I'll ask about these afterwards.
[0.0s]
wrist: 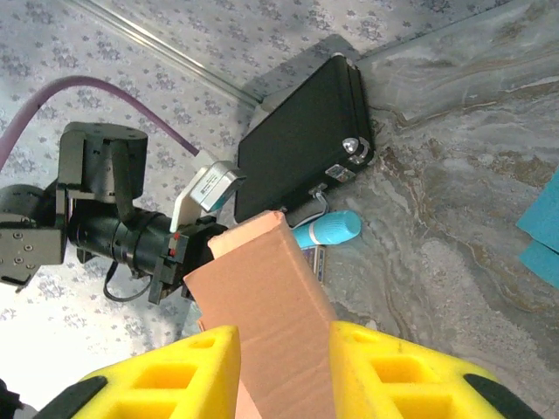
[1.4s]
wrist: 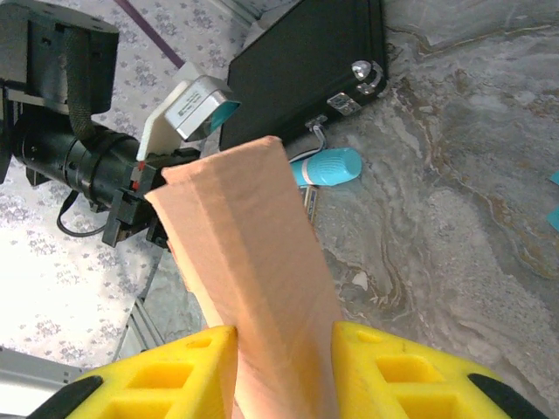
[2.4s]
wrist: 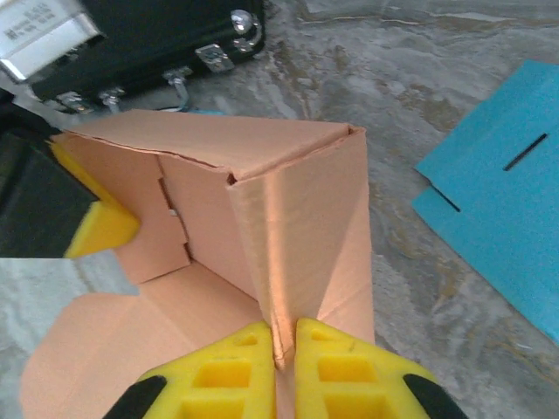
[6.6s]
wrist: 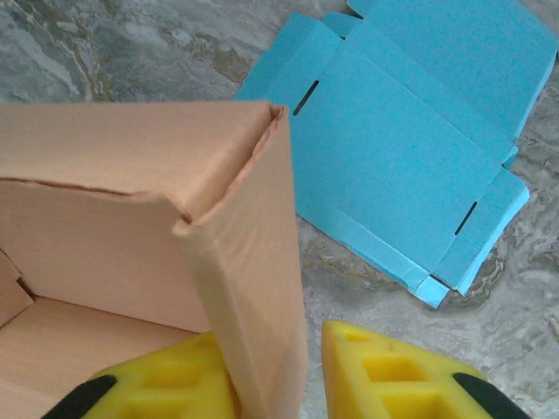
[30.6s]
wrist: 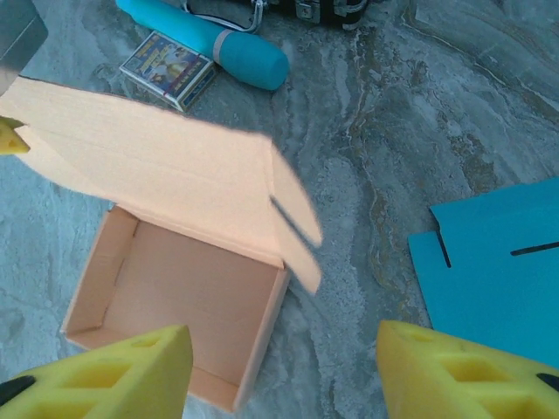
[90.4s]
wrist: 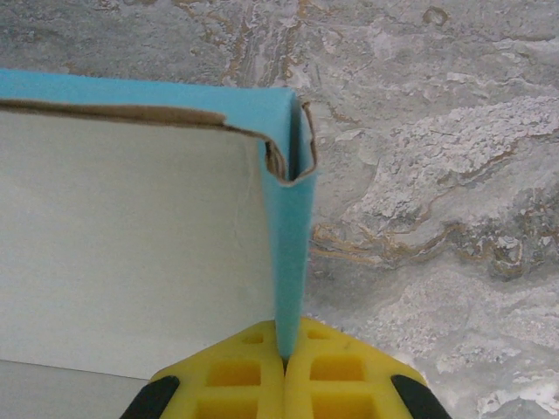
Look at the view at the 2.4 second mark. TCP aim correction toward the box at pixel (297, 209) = Right 0 centimetres; up 3 centimetres.
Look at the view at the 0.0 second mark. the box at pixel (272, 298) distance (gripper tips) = 4 centimetres.
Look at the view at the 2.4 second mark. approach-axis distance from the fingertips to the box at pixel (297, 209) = 1 centimetre.
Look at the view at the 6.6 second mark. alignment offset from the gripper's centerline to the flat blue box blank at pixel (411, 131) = Right 12 centimetres; up 0 centimetres.
